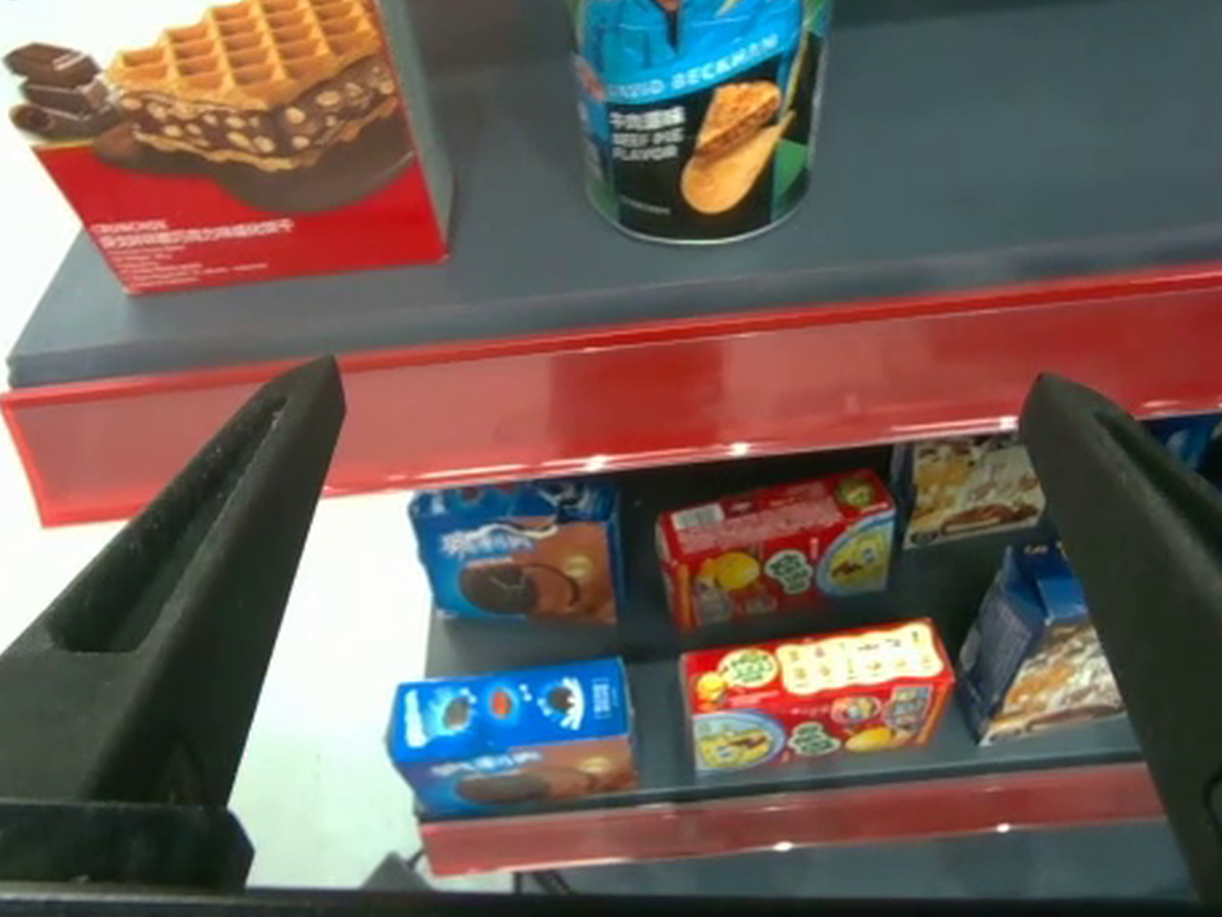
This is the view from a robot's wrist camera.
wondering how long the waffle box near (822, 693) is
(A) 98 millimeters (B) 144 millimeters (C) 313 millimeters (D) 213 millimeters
(B) 144 millimeters
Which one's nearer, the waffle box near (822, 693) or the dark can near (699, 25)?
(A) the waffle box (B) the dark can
(B) the dark can
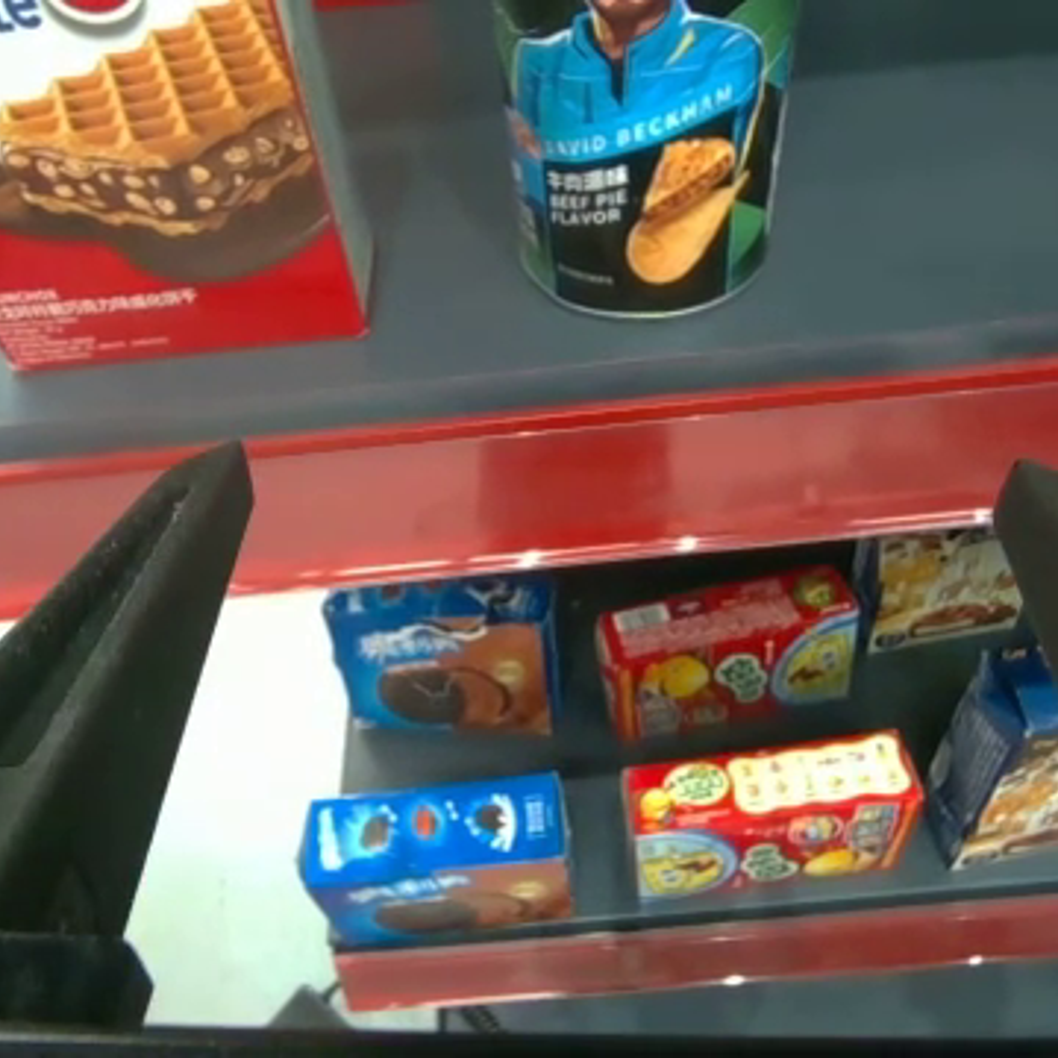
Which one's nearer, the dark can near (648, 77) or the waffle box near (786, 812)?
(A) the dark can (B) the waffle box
(A) the dark can
